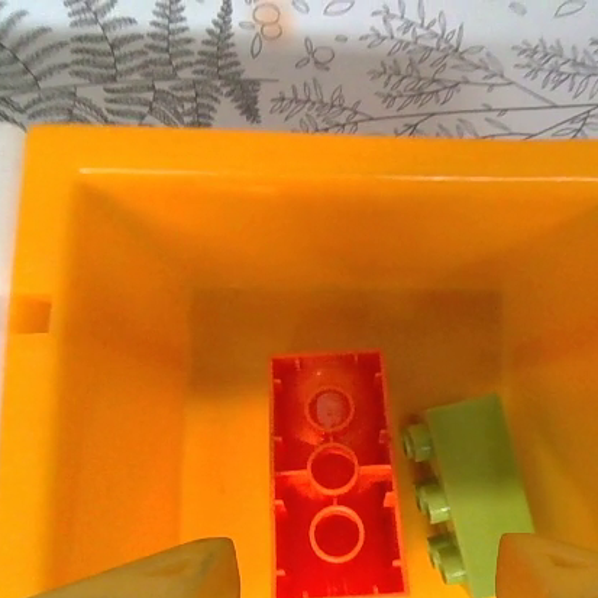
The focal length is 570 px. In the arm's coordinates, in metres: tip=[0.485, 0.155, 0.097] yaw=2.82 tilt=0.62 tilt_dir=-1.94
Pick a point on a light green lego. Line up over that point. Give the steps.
Light green lego: at (475, 493)
Where the gripper would land: (361, 529)
Error right in the image ≈ 0.028 m
Error up in the image ≈ 0.007 m
Image right, in the arm's axes = (cos(yaw), sin(yaw)) = (cos(2.82), sin(2.82)) = (-0.949, 0.316)
Image up, in the arm's axes = (-sin(yaw), cos(yaw)) = (-0.316, -0.949)
Move = error right × image right + error up × image up = 0.028 × (-0.949, 0.316) + 0.007 × (-0.316, -0.949) = (-0.029, 0.002) m
Target = tip + move = (0.485, 0.155) + (-0.029, 0.002) = (0.456, 0.157) m
Length of the move = √((-0.029)² + 0.002²) = 0.029 m
Lined up before moving (within 0.02 m)? 0.029 ≥ 0.02, so no
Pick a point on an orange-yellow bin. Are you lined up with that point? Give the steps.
Orange-yellow bin: at (186, 257)
Where the gripper would land: (361, 529)
Error right in the image ≈ -0.043 m
Error up in the image ≈ 0.068 m
Image right, in the arm's axes = (cos(yaw), sin(yaw)) = (cos(2.82), sin(2.82)) = (-0.949, 0.316)
Image up, in the arm's axes = (-sin(yaw), cos(yaw)) = (-0.316, -0.949)
Move = error right × image right + error up × image up = -0.043 × (-0.949, 0.316) + 0.068 × (-0.316, -0.949) = (0.019, -0.078) m
Target = tip + move = (0.485, 0.155) + (0.019, -0.078) = (0.504, 0.077) m
Length of the move = √(0.019² + (-0.078)²) = 0.080 m
Lined up (within 0.02 m)? 0.080 ≥ 0.02, so no
